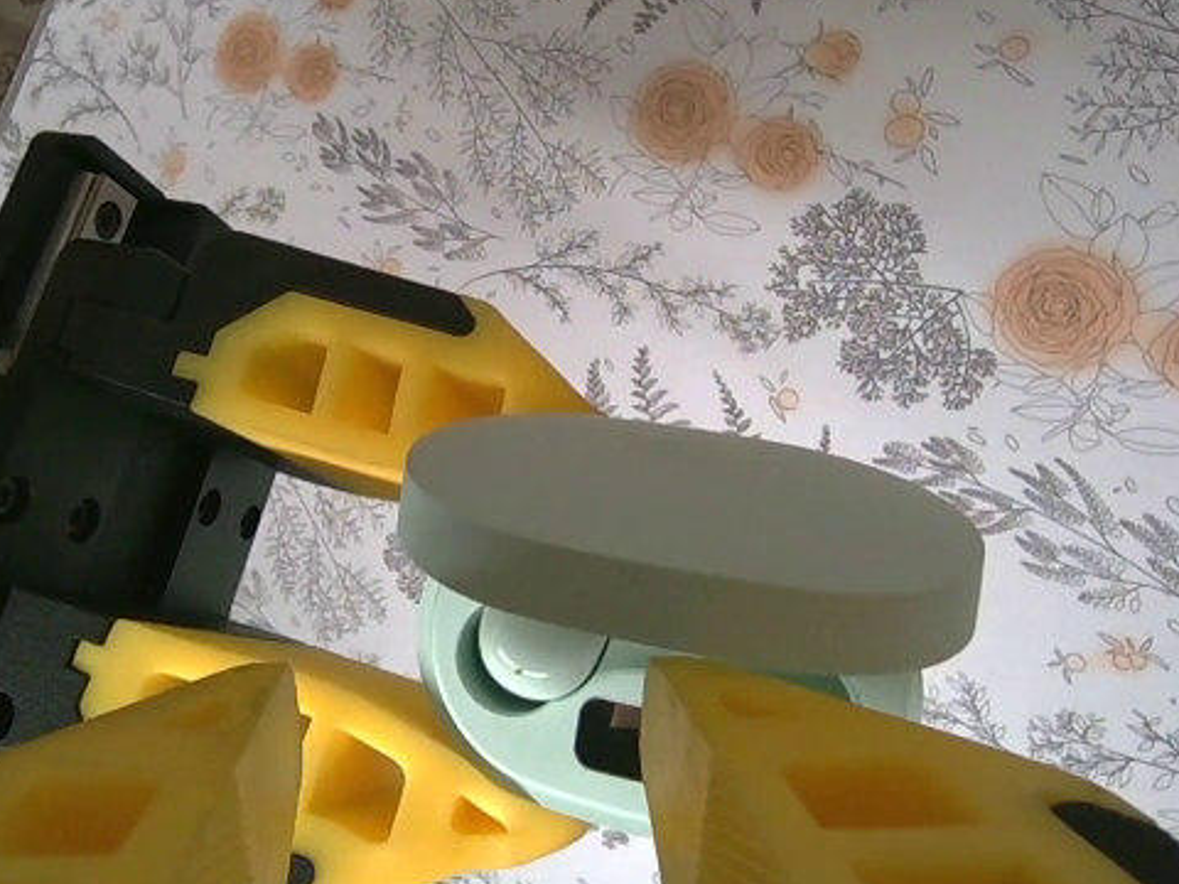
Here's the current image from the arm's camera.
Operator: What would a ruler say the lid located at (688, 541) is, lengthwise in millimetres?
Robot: around 57 millimeters
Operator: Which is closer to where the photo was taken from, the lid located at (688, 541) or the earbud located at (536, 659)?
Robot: The nearer one is the lid.
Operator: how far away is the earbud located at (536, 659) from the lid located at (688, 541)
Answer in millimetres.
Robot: I get 32 millimeters.
